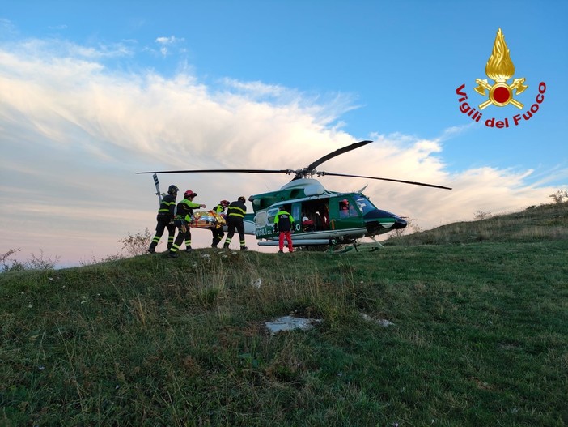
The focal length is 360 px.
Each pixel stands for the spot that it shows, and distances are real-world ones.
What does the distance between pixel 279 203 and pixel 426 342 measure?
11.3m

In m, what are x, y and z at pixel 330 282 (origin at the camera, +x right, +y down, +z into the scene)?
(1.00, 1.48, 7.72)

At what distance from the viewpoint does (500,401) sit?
3.63 meters

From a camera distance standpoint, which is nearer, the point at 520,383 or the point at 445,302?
the point at 520,383

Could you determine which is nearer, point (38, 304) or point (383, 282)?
point (38, 304)

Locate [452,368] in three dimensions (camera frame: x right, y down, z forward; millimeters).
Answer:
(2049, 1877, 4348)

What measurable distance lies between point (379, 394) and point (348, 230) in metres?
10.9

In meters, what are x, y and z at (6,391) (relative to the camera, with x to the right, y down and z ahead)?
(-2.59, 1.66, 3.35)

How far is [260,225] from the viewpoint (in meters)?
16.7

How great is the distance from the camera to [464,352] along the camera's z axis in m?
4.84

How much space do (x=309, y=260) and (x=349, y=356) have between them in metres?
7.71

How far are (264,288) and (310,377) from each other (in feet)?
10.9

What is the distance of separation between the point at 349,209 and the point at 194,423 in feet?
39.5

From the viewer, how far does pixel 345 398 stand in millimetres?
3512

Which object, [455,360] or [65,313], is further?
[65,313]

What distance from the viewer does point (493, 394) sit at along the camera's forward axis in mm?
3777

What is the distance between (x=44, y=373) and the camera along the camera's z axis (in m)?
3.68

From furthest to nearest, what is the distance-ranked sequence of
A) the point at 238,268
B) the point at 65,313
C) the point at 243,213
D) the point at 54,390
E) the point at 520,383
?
the point at 243,213 > the point at 238,268 > the point at 65,313 > the point at 520,383 > the point at 54,390

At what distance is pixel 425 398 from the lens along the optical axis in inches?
144

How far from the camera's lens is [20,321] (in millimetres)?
5629

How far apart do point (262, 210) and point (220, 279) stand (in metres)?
9.04

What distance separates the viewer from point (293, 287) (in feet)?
22.9

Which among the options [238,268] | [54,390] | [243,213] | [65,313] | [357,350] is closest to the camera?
[54,390]
